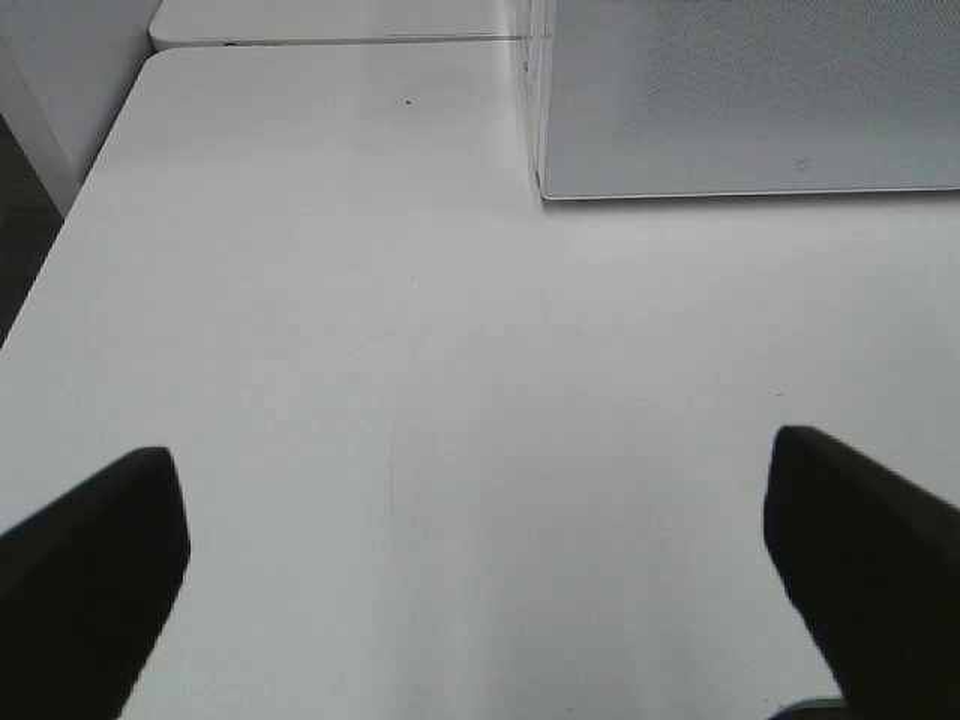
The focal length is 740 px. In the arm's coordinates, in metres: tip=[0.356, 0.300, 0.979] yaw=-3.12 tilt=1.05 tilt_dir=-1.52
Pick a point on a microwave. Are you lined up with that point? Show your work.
Microwave: at (657, 98)
Where the gripper would land if it went straight down: below the picture
Offset right in the picture: about 0.110 m
Offset up in the picture: about 0.352 m
Picture right, in the arm's axes = (cos(yaw), sin(yaw)) = (cos(-3.12), sin(-3.12)) = (-1.000, -0.022)
Picture up, in the arm's axes = (-sin(yaw), cos(yaw)) = (0.022, -1.000)
Move = offset right * picture right + offset up * picture up = 0.110 * (-1.000, -0.022) + 0.352 * (0.022, -1.000) = (-0.102, -0.354) m
Goal = tip + move = (0.356, 0.300) + (-0.102, -0.354) = (0.254, -0.054) m
Length of the move = sqrt((-0.102)^2 + (-0.354)^2) = 0.368 m
Lined up (within 0.02 m)? 0.368 >= 0.02, so no
